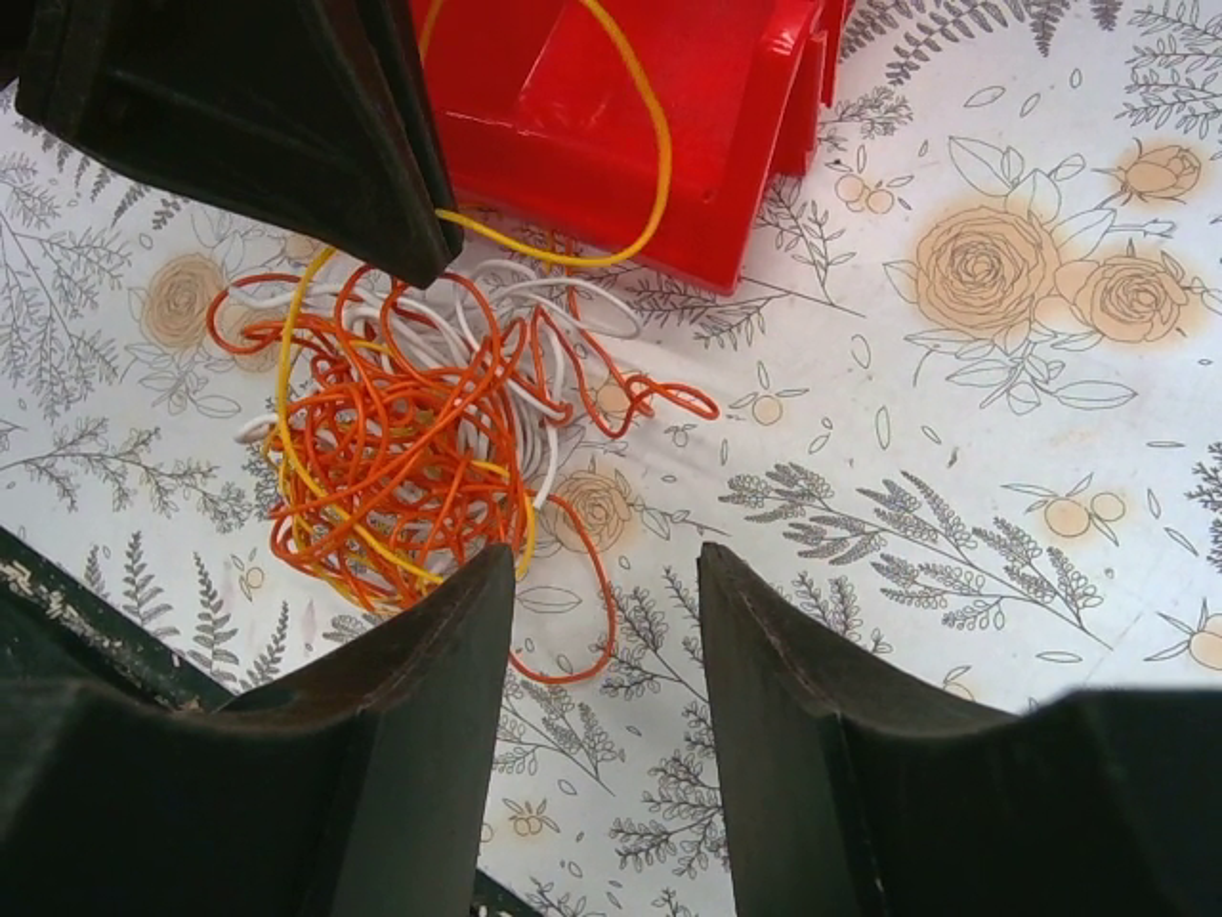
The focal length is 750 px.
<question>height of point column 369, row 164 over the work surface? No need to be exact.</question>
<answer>~104 mm</answer>
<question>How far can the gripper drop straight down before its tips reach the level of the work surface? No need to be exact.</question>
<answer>~86 mm</answer>
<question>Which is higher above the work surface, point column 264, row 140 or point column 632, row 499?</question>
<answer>point column 264, row 140</answer>
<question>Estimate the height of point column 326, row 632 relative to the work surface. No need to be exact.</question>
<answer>~0 mm</answer>
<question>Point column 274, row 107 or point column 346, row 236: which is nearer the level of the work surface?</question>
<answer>point column 346, row 236</answer>
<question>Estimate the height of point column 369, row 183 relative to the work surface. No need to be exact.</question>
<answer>~100 mm</answer>
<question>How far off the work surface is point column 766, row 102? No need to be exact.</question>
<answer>~67 mm</answer>
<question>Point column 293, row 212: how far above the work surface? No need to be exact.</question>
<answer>~97 mm</answer>
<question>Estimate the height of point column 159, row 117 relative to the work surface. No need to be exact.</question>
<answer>~121 mm</answer>
